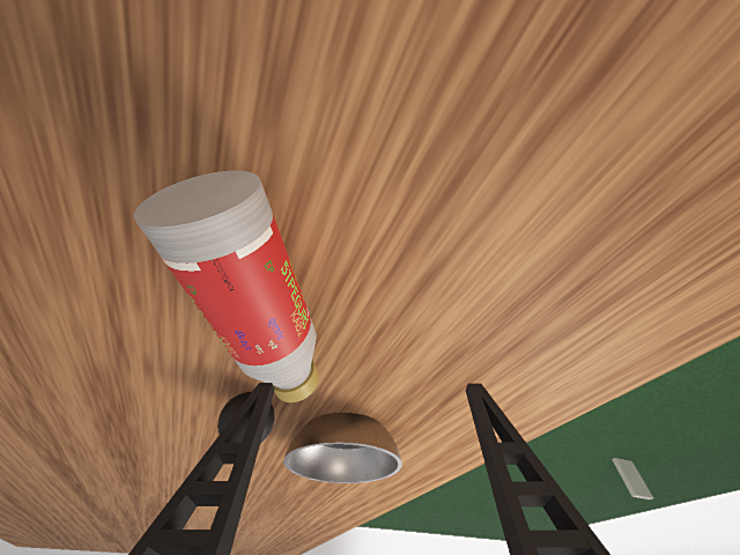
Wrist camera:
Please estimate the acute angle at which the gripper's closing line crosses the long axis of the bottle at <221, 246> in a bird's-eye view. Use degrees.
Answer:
84 degrees
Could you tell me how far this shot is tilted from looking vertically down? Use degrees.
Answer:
41 degrees
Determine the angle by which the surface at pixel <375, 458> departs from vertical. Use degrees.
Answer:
28 degrees
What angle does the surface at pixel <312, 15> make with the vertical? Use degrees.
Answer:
90 degrees
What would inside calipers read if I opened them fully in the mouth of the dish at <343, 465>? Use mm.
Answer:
104 mm
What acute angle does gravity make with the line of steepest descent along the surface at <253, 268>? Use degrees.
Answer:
44 degrees
